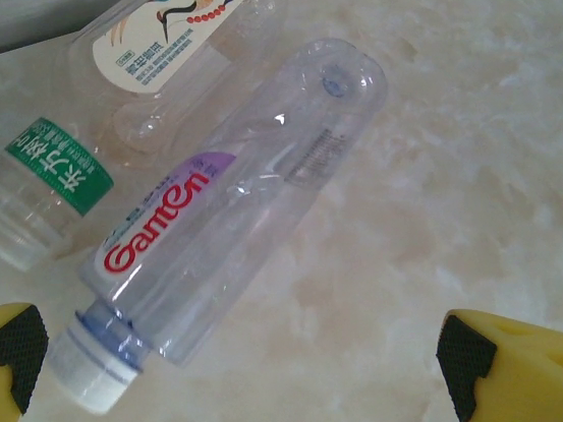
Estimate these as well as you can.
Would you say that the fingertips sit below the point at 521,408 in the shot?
No.
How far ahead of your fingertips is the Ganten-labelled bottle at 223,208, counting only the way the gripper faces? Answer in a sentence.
The approach-axis offset between the TCP and the Ganten-labelled bottle at 223,208 is 2.7 in.
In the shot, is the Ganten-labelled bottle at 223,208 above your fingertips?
Yes.
